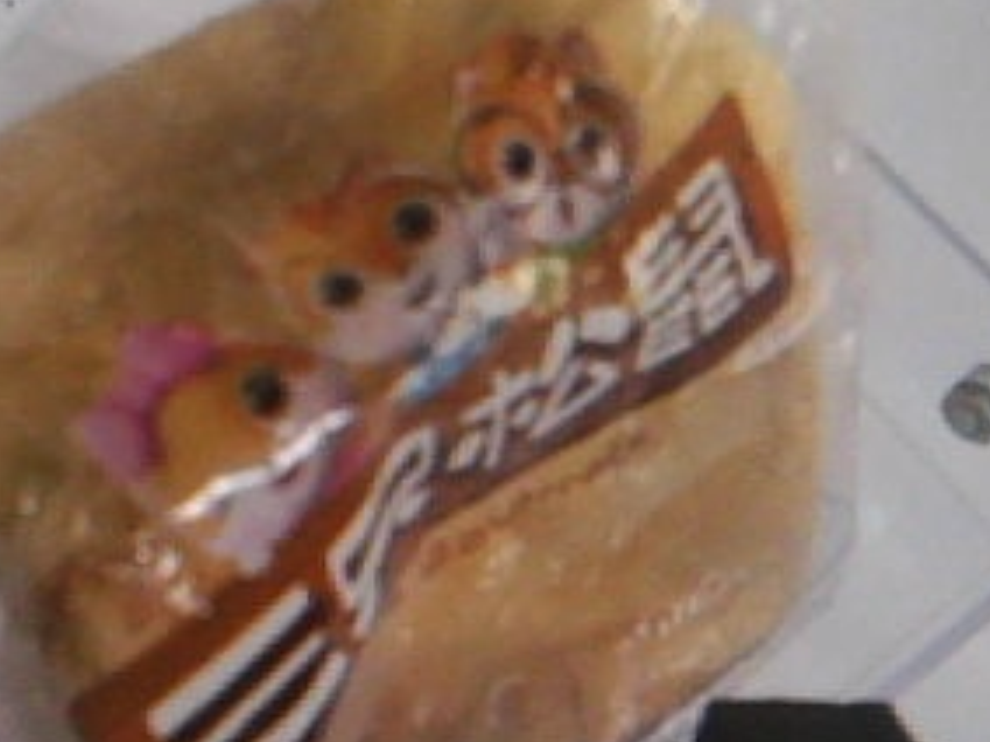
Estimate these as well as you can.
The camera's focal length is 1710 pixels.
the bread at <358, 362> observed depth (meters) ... 0.123
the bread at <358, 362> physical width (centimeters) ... 7.4
